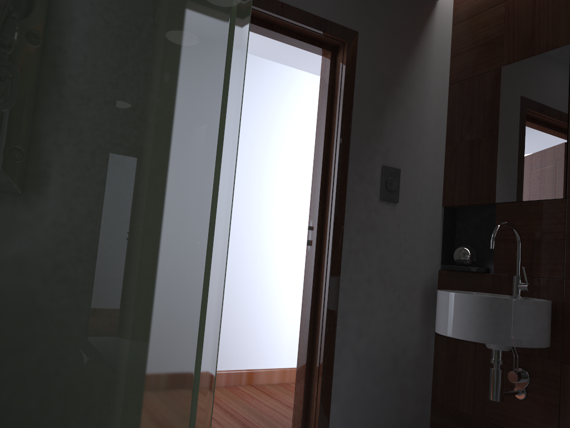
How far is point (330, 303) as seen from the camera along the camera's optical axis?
212 cm

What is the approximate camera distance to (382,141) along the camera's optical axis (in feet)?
7.58

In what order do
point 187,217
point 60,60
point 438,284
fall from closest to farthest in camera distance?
point 60,60 → point 187,217 → point 438,284

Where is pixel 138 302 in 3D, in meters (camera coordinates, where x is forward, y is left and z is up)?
(0.98, 0.29, -0.18)

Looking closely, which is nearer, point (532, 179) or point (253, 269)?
point (532, 179)

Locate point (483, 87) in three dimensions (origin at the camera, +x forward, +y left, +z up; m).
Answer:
(2.36, -0.95, 0.60)

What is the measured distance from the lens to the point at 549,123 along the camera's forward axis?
2.05 metres

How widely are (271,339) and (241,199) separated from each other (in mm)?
1094

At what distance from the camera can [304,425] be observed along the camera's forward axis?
83.5 inches

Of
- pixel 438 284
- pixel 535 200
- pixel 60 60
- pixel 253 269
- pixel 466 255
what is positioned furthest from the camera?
pixel 253 269

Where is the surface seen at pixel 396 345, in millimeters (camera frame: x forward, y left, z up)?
(2303, -518, -612)

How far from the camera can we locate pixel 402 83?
239 centimetres

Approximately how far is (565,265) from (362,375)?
3.12ft

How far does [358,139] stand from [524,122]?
0.71 metres

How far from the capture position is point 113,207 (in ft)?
3.16

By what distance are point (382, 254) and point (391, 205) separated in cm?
24

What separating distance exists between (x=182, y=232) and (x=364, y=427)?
158 cm

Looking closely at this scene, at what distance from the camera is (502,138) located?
223cm

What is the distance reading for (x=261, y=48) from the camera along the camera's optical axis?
3.64 meters

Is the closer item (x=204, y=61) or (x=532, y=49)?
(x=204, y=61)

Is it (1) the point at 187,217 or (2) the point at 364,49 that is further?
(2) the point at 364,49

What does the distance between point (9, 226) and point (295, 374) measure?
10.6 ft

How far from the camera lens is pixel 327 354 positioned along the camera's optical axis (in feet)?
6.90
